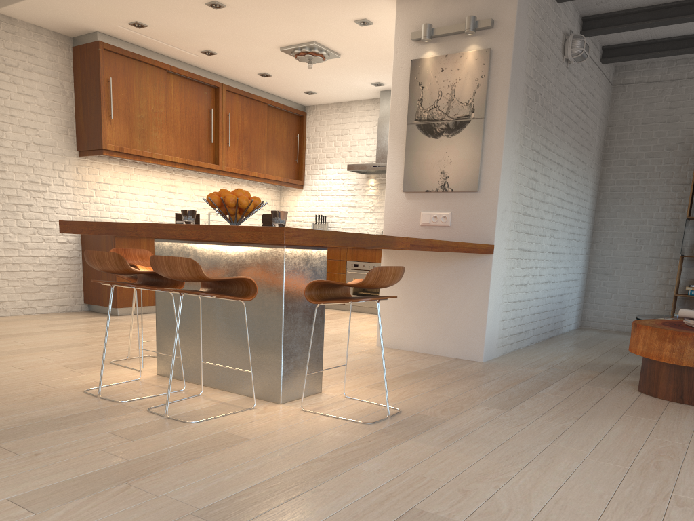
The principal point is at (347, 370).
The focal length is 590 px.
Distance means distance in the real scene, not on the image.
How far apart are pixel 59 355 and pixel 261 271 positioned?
1.96 metres

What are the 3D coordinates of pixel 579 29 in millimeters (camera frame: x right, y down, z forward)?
(2164, -3168, 5491)

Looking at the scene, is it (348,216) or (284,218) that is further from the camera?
(348,216)

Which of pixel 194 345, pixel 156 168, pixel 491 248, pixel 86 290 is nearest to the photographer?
pixel 194 345

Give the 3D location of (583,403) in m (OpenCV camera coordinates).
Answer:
(1.41, 0.20, 3.52)

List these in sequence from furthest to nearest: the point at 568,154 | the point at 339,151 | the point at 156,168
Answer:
1. the point at 339,151
2. the point at 156,168
3. the point at 568,154

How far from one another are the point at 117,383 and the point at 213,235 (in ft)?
4.06

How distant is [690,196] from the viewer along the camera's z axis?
626 cm

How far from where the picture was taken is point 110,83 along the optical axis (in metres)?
6.03

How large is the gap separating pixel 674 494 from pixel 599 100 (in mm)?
5687

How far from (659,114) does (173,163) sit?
5535mm

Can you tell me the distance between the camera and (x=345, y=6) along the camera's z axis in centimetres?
494

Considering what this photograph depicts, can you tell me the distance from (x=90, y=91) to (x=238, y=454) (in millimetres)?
5267

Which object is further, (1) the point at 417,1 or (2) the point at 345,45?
(2) the point at 345,45

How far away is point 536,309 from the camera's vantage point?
5.71m

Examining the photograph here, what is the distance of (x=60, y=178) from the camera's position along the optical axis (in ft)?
20.3

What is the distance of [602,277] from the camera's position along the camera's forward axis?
23.7ft

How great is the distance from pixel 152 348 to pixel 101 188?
2.96 meters

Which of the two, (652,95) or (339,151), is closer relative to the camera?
(652,95)

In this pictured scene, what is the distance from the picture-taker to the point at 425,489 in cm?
215

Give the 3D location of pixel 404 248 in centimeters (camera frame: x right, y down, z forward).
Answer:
(33, -70, 337)

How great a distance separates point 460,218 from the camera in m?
4.65

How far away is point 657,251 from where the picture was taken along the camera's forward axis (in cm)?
685
